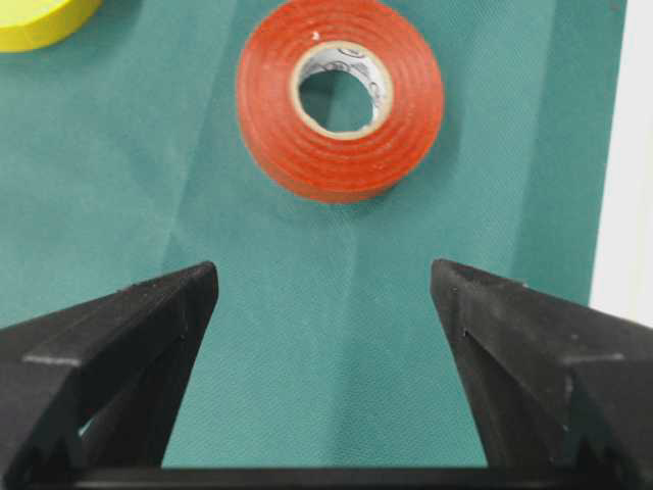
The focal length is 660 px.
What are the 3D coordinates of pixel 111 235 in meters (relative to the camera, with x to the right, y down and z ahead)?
(-0.074, -0.007, 0.233)

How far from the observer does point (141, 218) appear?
0.771 ft

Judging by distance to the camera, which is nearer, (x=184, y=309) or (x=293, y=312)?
(x=184, y=309)

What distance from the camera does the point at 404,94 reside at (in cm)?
23.6

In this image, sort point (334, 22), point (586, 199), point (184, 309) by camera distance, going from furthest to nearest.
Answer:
point (586, 199) → point (334, 22) → point (184, 309)

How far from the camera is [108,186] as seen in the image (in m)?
0.23

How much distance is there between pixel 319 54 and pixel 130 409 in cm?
15.7

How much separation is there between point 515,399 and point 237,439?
12.7 cm

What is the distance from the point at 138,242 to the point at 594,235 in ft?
0.56

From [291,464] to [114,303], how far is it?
13.2 cm

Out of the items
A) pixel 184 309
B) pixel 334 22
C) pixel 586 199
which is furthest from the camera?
pixel 586 199

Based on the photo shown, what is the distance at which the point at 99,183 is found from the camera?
0.23 m

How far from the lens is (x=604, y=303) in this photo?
25.3 centimetres

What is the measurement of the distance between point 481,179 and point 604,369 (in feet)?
0.58

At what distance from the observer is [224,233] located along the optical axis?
23.8 centimetres

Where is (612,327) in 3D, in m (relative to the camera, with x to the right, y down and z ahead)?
(0.044, 0.011, 0.101)

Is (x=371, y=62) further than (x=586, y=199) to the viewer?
No

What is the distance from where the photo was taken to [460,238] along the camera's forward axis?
0.25m

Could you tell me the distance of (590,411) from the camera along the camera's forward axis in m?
0.08

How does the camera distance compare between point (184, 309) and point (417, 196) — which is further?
point (417, 196)

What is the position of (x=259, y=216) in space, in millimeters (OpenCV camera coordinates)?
(-23, -14, 241)

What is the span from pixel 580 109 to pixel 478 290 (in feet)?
0.56

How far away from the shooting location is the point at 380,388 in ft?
0.78
